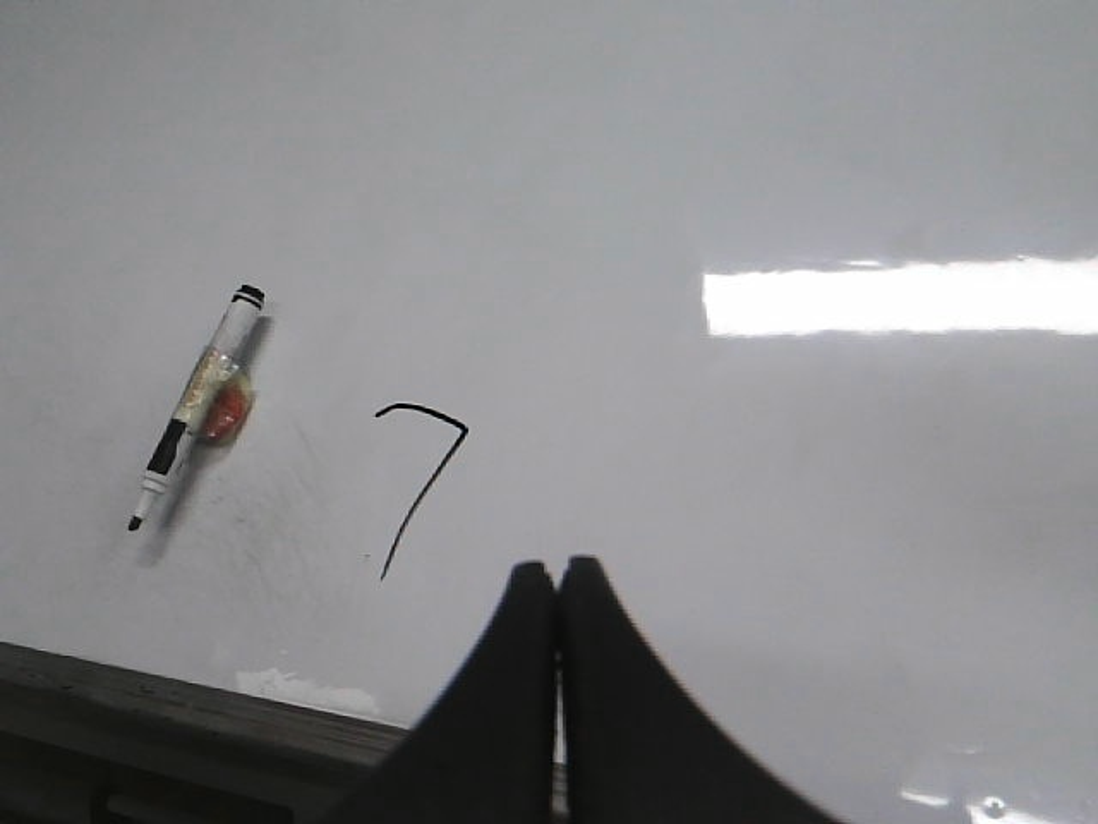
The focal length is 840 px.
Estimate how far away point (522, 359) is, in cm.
40.8
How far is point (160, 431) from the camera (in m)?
0.460
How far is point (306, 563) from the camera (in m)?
0.404
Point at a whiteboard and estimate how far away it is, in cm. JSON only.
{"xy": [482, 201], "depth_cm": 45.4}
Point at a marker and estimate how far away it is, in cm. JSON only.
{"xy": [215, 368], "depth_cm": 43.7}
